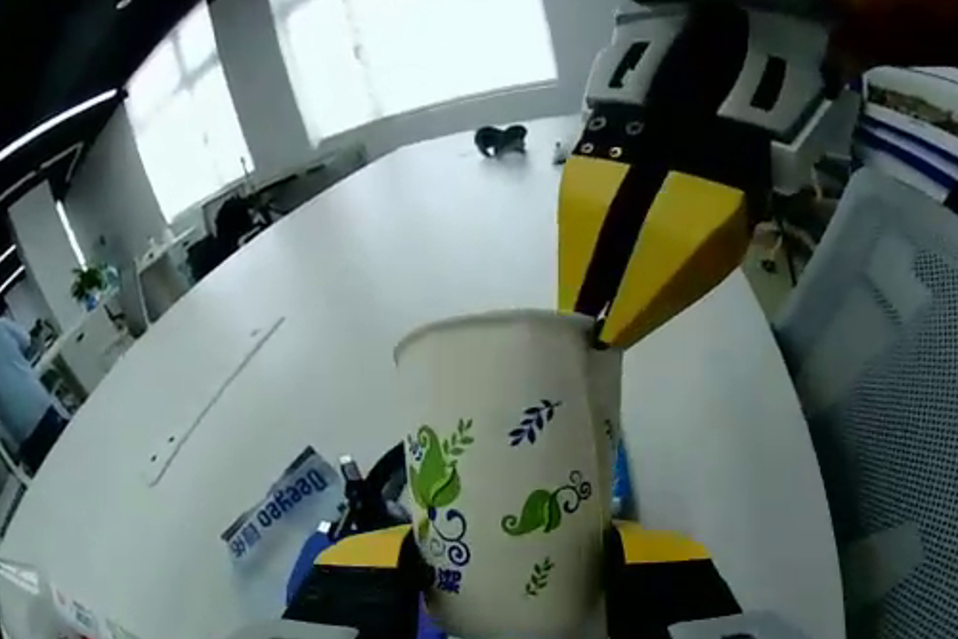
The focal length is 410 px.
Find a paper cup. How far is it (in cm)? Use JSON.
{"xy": [507, 393], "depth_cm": 9.1}
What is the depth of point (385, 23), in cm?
176.5
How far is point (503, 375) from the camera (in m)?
0.09
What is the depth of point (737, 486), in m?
0.20
